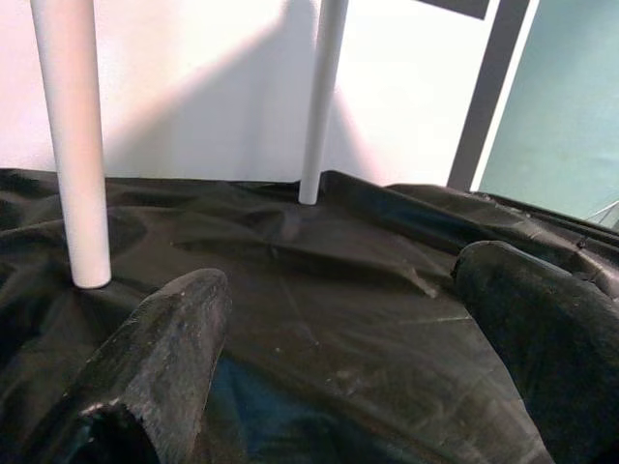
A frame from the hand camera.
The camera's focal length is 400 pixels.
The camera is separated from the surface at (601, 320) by 6 centimeters.
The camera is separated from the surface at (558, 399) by 7 centimeters.
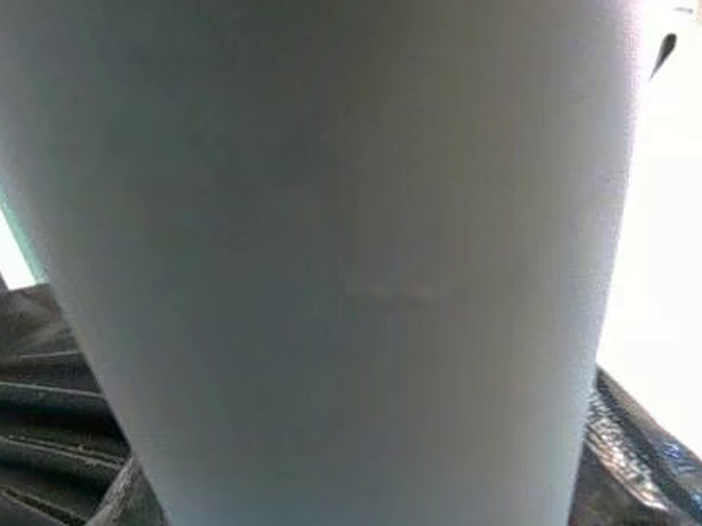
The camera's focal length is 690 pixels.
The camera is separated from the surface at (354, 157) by 4 centimeters.
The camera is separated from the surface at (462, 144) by 4 centimeters.
